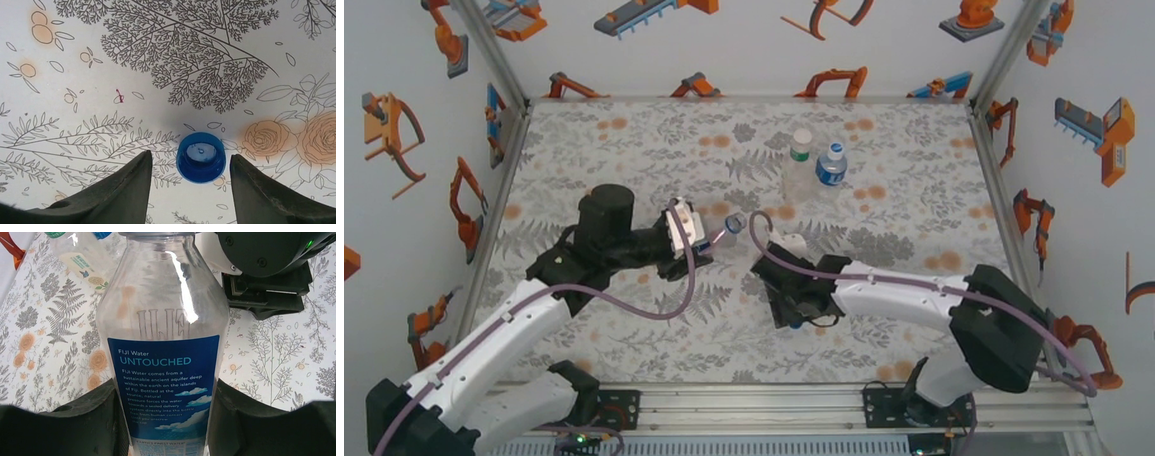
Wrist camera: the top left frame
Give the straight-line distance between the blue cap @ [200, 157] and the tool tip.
1.9 cm
